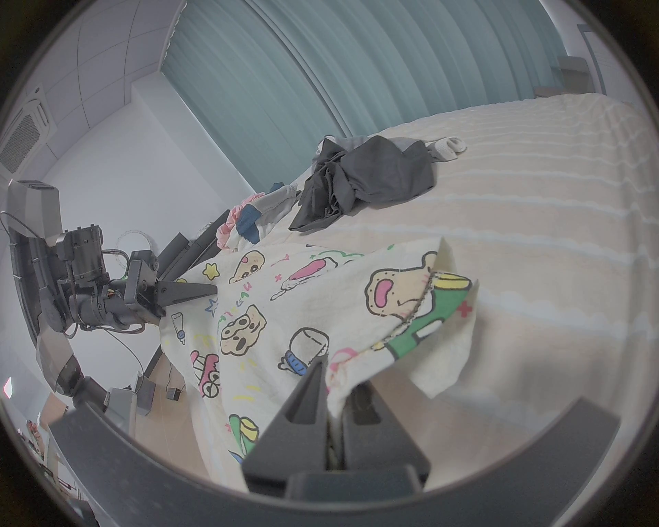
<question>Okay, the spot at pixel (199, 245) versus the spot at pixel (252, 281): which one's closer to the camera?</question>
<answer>That's the spot at pixel (252, 281).</answer>
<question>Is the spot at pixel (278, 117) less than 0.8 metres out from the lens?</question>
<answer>no</answer>
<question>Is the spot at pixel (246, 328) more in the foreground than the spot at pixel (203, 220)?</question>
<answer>yes</answer>
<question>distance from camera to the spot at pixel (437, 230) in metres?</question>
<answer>It's about 0.19 metres away.</answer>
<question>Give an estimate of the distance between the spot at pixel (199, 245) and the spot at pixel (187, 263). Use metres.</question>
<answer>0.25 metres or so.</answer>
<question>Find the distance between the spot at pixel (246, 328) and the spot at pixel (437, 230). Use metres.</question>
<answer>The distance is about 0.22 metres.</answer>
